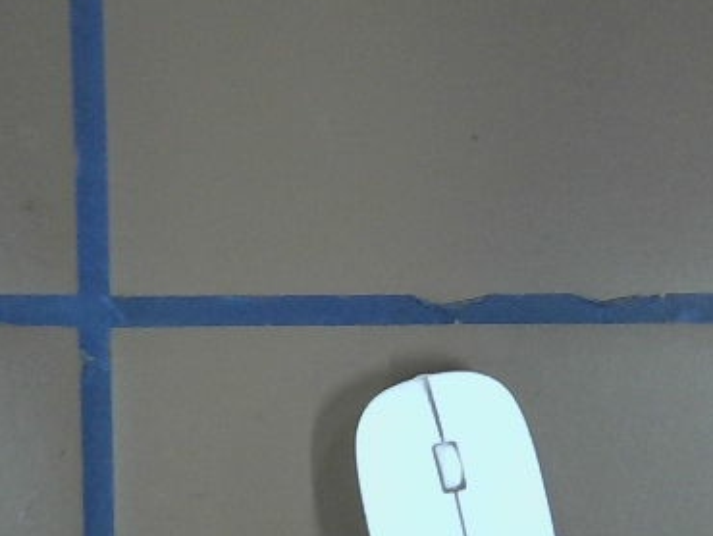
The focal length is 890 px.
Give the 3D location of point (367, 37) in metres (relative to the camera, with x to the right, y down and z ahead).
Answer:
(0.003, -0.072, 0.285)

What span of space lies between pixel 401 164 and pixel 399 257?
1.16 inches

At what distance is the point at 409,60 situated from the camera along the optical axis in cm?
28.6

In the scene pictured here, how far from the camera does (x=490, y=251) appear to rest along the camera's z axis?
0.293 meters

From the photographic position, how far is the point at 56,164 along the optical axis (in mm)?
276

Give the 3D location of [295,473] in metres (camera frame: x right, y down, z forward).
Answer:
(-0.020, 0.068, 0.291)

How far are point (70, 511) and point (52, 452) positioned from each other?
0.068 feet

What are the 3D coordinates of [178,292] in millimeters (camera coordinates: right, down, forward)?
(-57, 8, 282)

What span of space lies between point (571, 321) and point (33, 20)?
0.637 ft

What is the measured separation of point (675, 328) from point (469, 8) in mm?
126

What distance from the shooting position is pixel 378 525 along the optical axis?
27.2cm

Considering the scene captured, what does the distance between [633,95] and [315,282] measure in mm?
120

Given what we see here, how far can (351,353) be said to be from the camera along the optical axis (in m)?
0.290

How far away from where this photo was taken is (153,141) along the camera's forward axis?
0.279 metres

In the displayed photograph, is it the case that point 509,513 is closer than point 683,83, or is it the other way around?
point 509,513

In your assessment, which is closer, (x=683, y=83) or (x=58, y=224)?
(x=58, y=224)

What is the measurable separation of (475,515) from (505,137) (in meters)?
0.121

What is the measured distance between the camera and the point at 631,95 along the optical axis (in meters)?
0.295

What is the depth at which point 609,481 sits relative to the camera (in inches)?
11.94

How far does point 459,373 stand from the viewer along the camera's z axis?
282 millimetres
